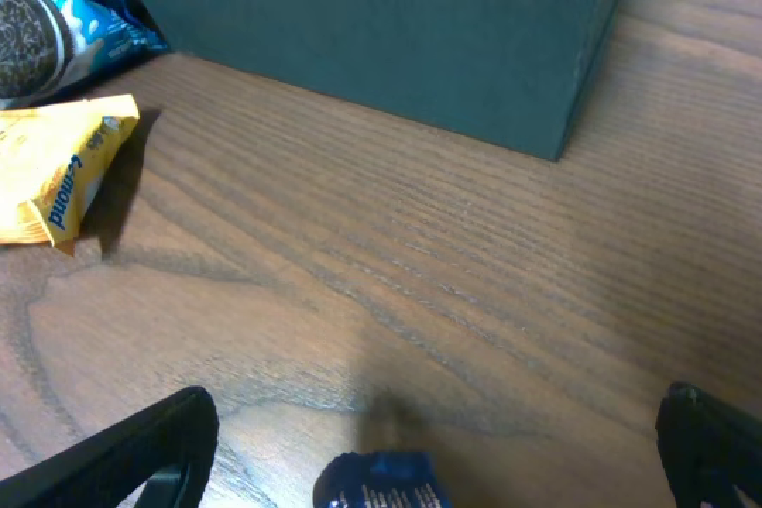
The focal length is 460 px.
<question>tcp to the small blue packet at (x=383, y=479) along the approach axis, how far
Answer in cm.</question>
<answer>Estimated 1.1 centimeters.</answer>
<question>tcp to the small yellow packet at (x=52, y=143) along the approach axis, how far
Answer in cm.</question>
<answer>Estimated 10.5 centimeters.</answer>
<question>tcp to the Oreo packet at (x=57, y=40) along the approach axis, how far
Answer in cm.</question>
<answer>Estimated 14.8 centimeters.</answer>
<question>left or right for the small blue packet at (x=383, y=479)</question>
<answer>I'm going with left.</answer>
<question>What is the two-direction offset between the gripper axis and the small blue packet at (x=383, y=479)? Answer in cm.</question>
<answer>It's 1.3 centimeters left and 3.2 centimeters down in the gripper's frame.</answer>
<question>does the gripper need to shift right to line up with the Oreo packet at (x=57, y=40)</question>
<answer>No</answer>
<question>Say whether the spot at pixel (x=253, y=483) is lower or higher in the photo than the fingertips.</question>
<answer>The spot at pixel (x=253, y=483) is lower in the photo.</answer>
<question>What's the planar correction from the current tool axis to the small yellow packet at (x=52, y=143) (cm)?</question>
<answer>You'd move 14.8 centimeters left and 3.7 centimeters up.</answer>
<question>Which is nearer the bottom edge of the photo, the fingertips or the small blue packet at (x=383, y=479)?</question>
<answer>The small blue packet at (x=383, y=479) is closer to the bottom edge than the fingertips.</answer>
